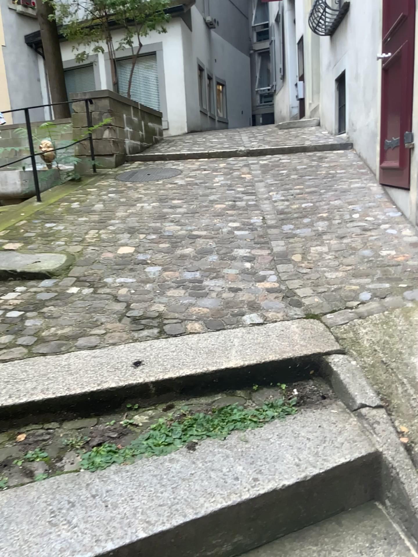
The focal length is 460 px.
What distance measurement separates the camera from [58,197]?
426 cm

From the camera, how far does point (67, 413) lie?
157 cm

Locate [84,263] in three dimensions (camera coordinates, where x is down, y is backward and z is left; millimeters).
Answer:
(-55, -2811, 749)

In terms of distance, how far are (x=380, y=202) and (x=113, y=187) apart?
8.17 feet

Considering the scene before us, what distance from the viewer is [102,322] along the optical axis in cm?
206

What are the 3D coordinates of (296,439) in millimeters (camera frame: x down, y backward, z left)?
(510, -1410, -268)

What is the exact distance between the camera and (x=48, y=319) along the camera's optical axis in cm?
211

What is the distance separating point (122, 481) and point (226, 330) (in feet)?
2.75

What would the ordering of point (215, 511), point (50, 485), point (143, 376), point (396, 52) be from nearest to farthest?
point (215, 511) → point (50, 485) → point (143, 376) → point (396, 52)

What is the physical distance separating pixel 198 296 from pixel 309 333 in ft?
2.05

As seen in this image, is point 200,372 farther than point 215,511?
Yes

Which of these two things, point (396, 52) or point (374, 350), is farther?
point (396, 52)

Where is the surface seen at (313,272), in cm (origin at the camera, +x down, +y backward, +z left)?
(0, -247, -56)

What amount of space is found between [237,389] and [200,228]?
1.73 metres

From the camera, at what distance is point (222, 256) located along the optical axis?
9.10 ft

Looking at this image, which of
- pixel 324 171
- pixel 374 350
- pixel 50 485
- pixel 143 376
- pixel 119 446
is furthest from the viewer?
pixel 324 171

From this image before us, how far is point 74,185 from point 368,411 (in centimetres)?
399

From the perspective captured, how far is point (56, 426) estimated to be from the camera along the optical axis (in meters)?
1.52

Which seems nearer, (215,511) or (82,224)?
(215,511)

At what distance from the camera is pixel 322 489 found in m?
1.31

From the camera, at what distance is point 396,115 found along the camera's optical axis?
11.1 feet

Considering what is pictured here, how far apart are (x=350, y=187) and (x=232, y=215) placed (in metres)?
1.10

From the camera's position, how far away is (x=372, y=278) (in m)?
2.29
